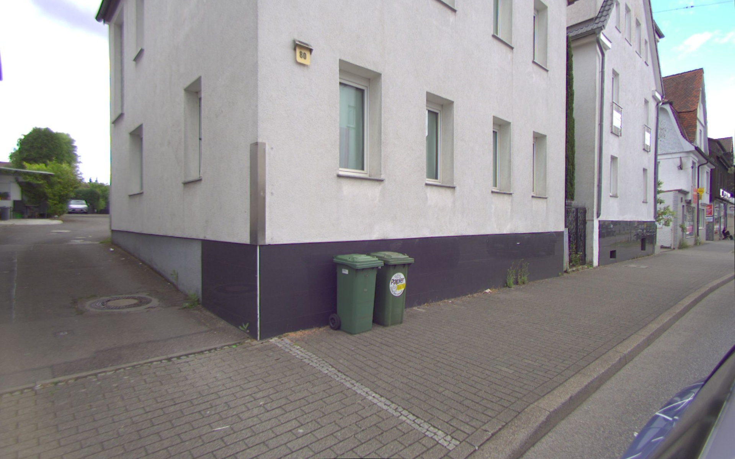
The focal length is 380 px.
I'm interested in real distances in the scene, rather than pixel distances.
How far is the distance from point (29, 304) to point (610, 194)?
15298mm

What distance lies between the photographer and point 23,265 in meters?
7.51

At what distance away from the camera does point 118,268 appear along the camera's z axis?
7.75m

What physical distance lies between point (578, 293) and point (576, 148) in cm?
598

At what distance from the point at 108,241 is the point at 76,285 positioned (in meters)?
6.79

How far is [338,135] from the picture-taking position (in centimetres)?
542

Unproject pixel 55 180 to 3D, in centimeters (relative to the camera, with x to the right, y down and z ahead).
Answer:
(-1702, -240, 2105)

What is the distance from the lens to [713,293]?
841 cm

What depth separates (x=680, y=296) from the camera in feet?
24.2

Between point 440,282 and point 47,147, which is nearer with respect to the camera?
point 440,282

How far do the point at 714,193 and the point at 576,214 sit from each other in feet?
94.5

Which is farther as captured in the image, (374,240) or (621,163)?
(621,163)

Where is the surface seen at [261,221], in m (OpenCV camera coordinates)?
(-1.14, -0.04, 4.27)

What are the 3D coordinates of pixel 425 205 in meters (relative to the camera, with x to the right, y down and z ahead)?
(1.03, -0.32, 6.24)

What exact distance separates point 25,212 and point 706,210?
1830 inches

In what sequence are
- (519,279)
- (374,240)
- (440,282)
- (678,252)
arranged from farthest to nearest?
1. (678,252)
2. (519,279)
3. (440,282)
4. (374,240)

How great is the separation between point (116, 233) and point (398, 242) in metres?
9.18

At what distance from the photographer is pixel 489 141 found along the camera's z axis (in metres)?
7.51

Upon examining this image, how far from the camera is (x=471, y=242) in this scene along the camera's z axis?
714 centimetres

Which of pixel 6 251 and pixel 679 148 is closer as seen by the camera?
pixel 6 251

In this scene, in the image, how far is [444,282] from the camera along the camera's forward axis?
6541 millimetres

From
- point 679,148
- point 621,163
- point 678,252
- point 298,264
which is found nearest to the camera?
point 298,264

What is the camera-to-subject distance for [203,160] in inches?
218
